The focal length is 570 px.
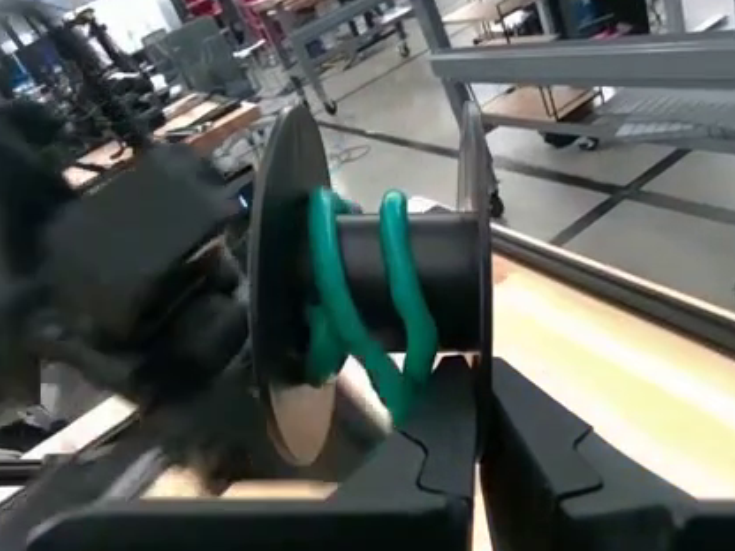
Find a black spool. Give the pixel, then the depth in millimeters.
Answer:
(454, 288), 109 millimeters

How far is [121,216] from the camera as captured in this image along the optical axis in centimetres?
18.6

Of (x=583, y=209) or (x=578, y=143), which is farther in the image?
(x=578, y=143)

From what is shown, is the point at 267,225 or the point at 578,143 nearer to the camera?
the point at 267,225

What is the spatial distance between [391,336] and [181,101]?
8.433 feet

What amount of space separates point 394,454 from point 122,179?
15.2 centimetres

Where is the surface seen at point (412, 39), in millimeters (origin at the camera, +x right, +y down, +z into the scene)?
(430, -2186, 5317)

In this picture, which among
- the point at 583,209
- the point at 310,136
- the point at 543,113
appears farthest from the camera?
the point at 583,209

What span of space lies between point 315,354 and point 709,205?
209.4 centimetres

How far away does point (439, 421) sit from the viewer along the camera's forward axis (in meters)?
0.075

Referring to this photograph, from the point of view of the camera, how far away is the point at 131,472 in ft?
0.632

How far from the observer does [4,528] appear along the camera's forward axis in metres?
0.162

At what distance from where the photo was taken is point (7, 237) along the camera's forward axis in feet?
0.660

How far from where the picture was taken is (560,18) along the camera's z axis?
1868 millimetres

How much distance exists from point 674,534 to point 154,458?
0.634ft

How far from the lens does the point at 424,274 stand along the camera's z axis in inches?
4.32

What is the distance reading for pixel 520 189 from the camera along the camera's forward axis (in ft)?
8.211

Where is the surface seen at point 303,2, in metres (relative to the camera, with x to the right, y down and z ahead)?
(-0.514, -2.233, 4.775)
